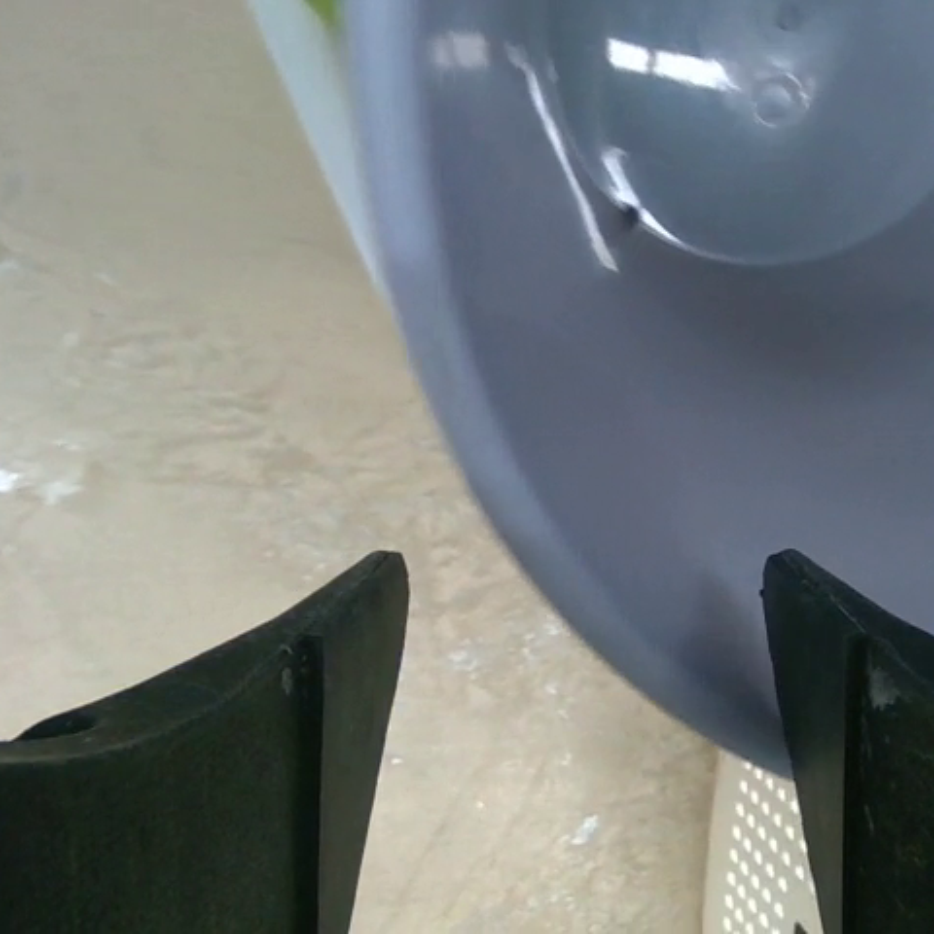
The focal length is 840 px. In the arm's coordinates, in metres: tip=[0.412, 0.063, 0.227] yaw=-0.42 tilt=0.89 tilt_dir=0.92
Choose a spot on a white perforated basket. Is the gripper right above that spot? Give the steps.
White perforated basket: pixel (757, 880)
Where the gripper would land: (585, 567)
Gap right in the picture ≈ 0.127 m
Gap up in the picture ≈ -0.167 m
Picture right, in the arm's axes = (cos(yaw), sin(yaw)) = (cos(-0.42), sin(-0.42)) = (0.913, -0.408)
Picture up, in the arm's axes = (-sin(yaw), cos(yaw)) = (0.408, 0.913)
Move = gap right × picture right + gap up × picture up = 0.127 × (0.913, -0.408) + (-0.167) × (0.408, 0.913) = (0.048, -0.204) m
Target = tip + move = (0.412, 0.063) + (0.048, -0.204) = (0.460, -0.141) m
Length of the move = √(0.048² + (-0.204)²) = 0.210 m
Lined up (within 0.02 m)? 0.210 ≥ 0.02, so no
